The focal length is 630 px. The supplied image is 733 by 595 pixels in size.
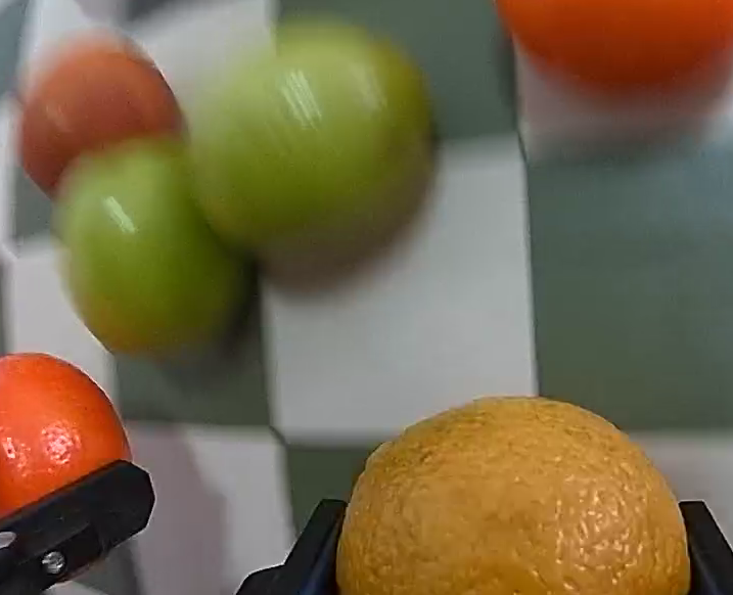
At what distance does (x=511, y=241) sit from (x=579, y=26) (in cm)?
5.4

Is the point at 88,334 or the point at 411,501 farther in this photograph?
the point at 88,334

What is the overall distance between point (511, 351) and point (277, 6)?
12.6 centimetres

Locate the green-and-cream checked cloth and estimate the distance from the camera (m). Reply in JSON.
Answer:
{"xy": [677, 261], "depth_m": 0.127}

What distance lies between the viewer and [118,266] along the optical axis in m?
0.143

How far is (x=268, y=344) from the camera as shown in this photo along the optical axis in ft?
0.580

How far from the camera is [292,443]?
0.173 m

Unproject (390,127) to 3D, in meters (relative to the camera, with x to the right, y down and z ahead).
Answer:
(0.004, -0.035, 0.127)

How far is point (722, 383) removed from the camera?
121 millimetres

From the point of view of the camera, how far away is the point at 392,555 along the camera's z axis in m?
0.083

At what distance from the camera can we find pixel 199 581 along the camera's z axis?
0.192 metres

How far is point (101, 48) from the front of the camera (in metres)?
0.158

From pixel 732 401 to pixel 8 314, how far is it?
0.891 feet

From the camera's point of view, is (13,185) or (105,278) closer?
(105,278)

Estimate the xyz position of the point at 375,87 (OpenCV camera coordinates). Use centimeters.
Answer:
(0.1, -4.3, 12.5)

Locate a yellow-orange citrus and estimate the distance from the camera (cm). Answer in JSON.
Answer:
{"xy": [511, 568], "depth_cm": 7.5}

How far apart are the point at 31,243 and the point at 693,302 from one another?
0.243 metres

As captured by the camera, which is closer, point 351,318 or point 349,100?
point 349,100

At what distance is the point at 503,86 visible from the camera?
5.77 inches
